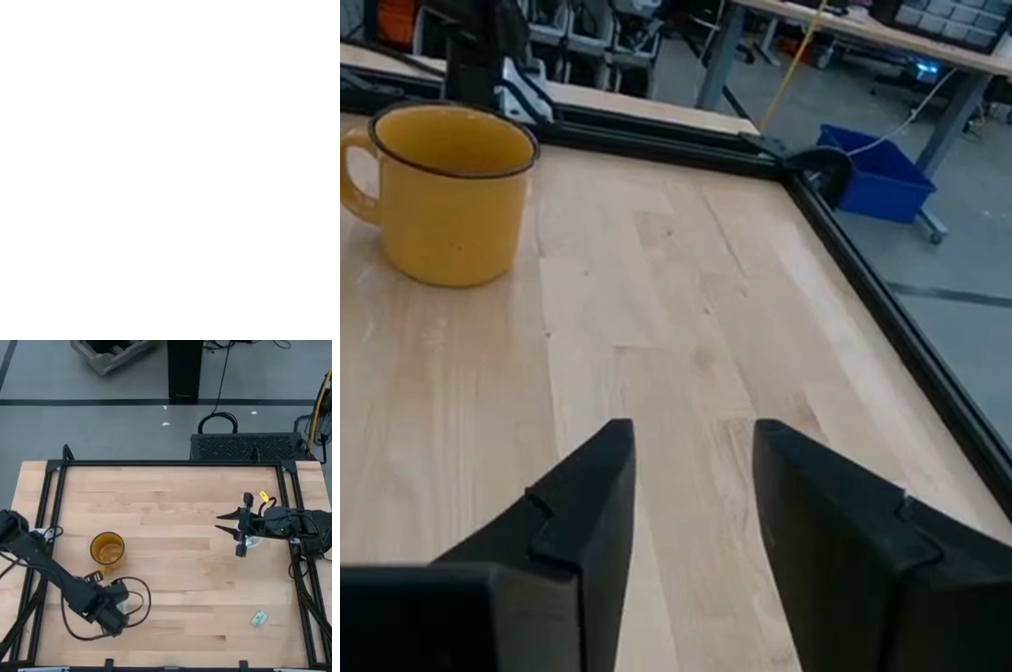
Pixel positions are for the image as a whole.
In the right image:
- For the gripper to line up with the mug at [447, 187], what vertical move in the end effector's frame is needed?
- Should be 0.013m up.
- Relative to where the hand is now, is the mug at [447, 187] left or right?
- Going by the photo, left.
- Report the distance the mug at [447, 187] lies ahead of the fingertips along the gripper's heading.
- About 0.287m, forward only.
